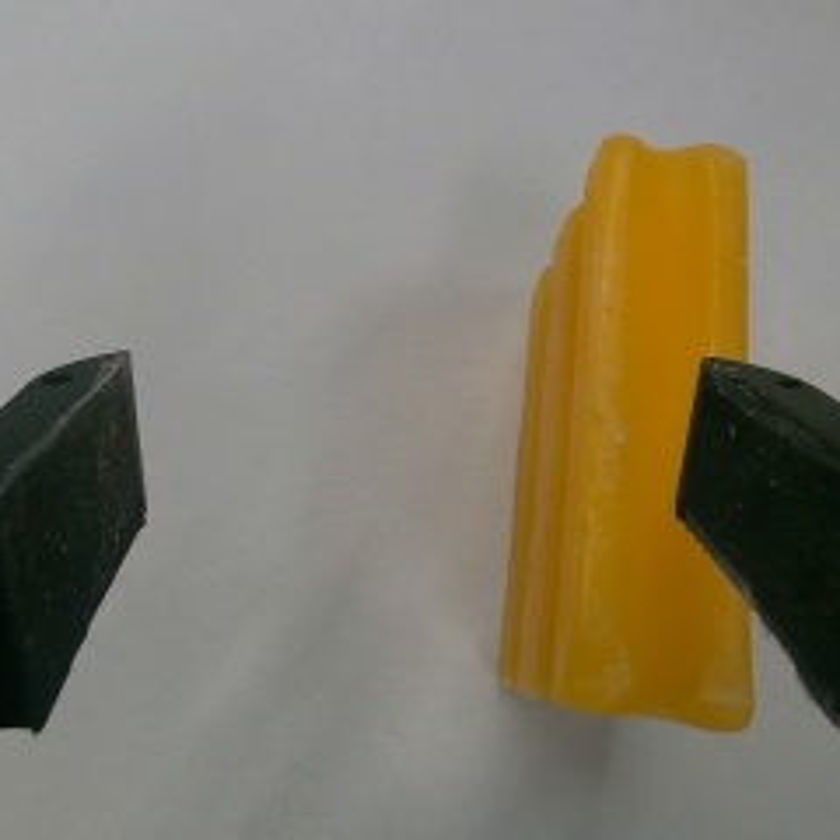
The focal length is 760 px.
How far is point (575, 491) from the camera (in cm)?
13.2
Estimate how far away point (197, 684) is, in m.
0.184
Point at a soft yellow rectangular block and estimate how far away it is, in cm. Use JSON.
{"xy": [628, 617], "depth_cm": 12.1}
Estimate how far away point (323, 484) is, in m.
0.199
